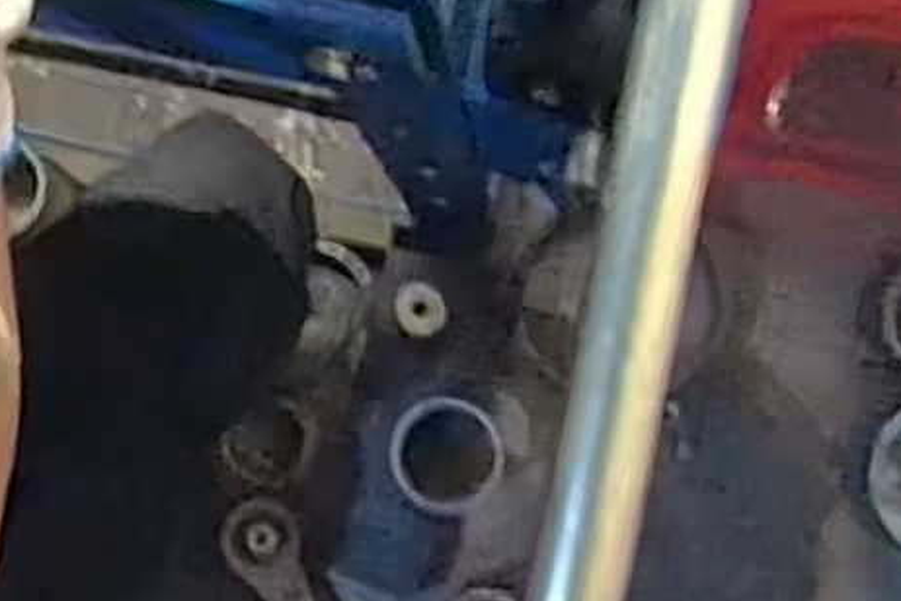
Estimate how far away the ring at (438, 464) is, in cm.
102.4
